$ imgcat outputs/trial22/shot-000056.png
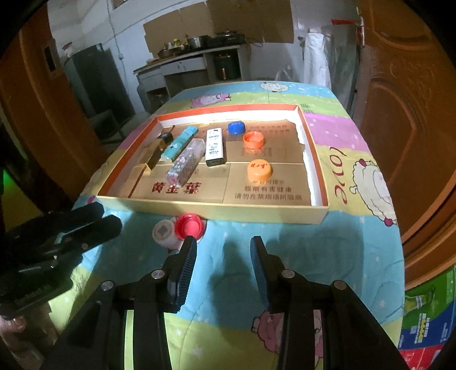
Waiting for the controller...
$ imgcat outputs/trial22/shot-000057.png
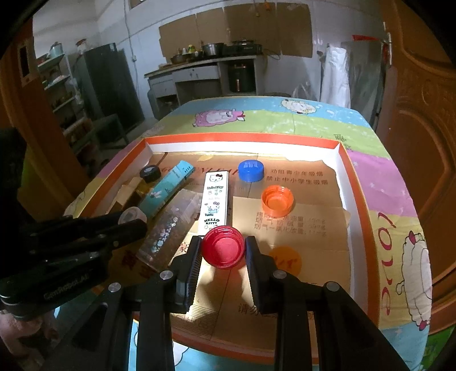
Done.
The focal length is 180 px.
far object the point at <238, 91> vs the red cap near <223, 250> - The point at <238, 91>.
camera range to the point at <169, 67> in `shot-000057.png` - 135.6 cm.
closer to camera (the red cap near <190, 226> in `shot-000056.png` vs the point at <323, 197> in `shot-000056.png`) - The point at <323, 197> in `shot-000056.png`.
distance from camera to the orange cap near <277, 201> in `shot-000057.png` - 16.2 cm.
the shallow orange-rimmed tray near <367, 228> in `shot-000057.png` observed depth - 10.6 cm.
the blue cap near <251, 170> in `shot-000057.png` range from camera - 19.1 cm.
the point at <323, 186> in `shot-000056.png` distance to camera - 15.9 cm.
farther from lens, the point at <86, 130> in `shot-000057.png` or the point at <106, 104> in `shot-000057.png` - The point at <106, 104> in `shot-000057.png`.
